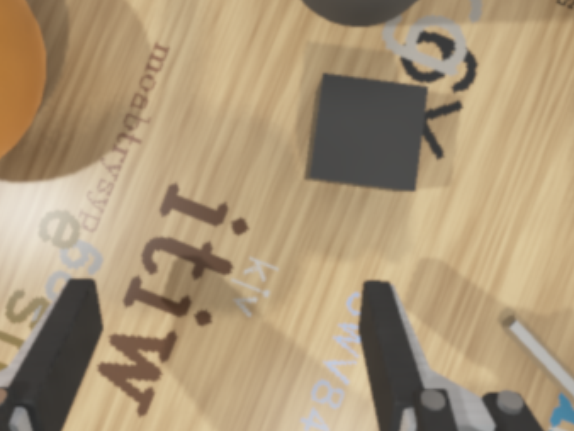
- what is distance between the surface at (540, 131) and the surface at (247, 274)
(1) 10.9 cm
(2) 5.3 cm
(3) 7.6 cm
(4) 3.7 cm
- 1
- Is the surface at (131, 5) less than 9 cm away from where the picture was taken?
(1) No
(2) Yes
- 1
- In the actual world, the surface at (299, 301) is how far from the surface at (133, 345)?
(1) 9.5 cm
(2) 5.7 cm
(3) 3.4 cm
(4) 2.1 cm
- 2
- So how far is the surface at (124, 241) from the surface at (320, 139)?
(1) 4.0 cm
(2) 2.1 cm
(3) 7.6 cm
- 3
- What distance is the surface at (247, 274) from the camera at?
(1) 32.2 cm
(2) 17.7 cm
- 2
